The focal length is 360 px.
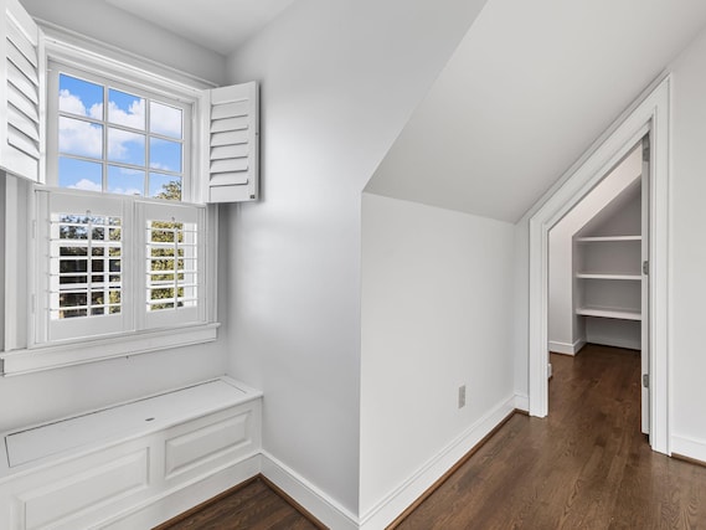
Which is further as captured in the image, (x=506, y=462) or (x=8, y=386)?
(x=506, y=462)

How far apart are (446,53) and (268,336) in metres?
1.60

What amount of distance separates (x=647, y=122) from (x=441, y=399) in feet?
6.99

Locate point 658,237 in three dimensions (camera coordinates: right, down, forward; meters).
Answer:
(1.87, -0.17, 2.17)

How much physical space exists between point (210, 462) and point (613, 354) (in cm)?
447

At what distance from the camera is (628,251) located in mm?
4422

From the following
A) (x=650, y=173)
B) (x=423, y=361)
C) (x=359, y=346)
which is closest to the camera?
(x=359, y=346)

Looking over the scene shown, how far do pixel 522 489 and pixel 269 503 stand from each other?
130cm

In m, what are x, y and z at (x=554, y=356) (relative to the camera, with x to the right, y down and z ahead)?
(2.35, 1.07, 4.15)

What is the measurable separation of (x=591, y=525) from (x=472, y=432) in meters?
0.74

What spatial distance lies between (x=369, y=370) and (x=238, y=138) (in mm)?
1492

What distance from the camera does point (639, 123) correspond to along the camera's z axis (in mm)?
2198

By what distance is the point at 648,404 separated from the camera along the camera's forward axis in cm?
227

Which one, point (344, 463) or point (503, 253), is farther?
point (503, 253)

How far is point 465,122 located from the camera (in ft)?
5.11

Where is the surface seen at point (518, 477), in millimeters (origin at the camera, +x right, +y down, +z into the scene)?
(911, 1170, 1968)

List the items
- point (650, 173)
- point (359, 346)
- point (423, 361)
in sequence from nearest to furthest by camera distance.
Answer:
point (359, 346)
point (423, 361)
point (650, 173)

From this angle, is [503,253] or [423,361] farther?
[503,253]

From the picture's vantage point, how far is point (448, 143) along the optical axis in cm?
161

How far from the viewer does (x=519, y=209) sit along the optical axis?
103 inches

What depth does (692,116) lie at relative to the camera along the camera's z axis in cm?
207

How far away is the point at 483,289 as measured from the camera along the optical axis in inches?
94.4

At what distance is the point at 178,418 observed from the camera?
178cm
